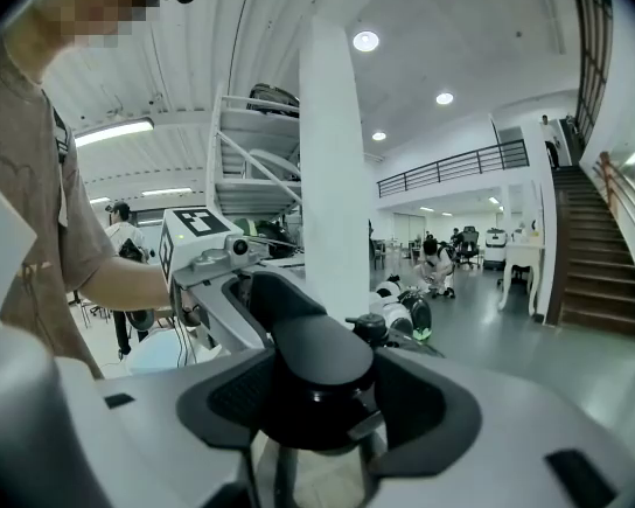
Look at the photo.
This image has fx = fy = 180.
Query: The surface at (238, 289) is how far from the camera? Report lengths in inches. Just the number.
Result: 6.9
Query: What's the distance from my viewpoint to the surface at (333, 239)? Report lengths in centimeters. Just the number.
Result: 77.0
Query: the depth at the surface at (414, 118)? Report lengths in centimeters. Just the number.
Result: 483.6
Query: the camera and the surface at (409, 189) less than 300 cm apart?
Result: No.
